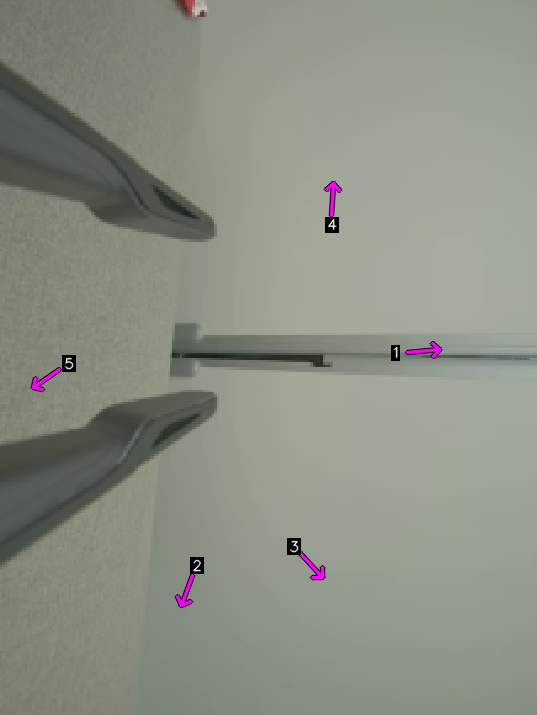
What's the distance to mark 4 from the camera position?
70.2 cm
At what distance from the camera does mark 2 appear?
68.7 cm
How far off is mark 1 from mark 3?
39.9 cm
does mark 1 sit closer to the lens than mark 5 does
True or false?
false
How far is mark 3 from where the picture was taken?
62.9 cm
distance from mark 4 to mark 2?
81.3 cm
